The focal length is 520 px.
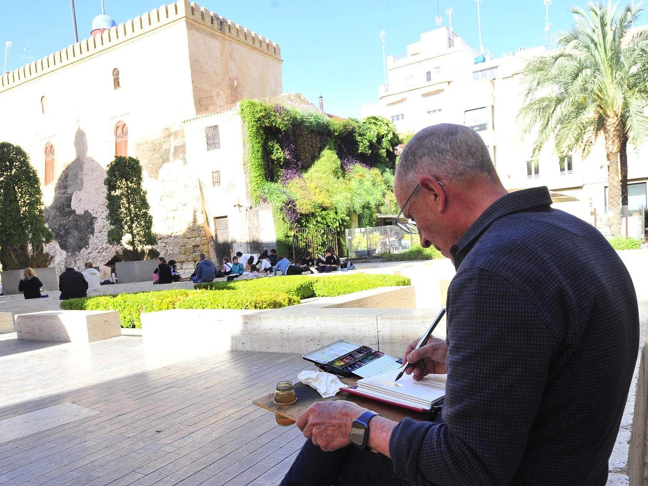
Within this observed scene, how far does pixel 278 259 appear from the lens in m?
23.3

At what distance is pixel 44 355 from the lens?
303 inches

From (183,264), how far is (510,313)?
87.7 feet

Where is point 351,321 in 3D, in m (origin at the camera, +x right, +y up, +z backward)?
(0.32, -0.91, -5.98)

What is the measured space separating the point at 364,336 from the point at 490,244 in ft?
15.6

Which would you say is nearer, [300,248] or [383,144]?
[300,248]

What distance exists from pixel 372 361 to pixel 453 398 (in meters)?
0.92

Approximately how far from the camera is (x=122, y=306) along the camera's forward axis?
10010 mm

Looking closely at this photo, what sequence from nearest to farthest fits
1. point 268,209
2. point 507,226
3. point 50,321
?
point 507,226 < point 50,321 < point 268,209

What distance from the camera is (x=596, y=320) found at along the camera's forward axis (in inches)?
47.5

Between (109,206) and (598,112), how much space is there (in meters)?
18.6

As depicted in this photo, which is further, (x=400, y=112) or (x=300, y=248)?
(x=400, y=112)

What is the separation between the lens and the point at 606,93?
18.1 meters

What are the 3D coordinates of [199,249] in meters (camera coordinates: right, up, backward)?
(-6.35, -0.32, -26.39)

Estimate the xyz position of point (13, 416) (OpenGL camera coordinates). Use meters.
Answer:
(-2.79, -1.56, -4.68)

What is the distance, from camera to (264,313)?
6.76m

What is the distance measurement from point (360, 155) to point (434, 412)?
30316 mm

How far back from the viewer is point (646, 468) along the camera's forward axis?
2.92 m

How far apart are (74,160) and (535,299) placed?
1392 inches

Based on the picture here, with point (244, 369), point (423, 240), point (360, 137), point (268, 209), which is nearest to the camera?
point (423, 240)

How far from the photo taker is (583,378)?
1.21 meters

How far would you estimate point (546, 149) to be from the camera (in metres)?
38.7

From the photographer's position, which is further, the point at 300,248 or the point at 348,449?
the point at 300,248
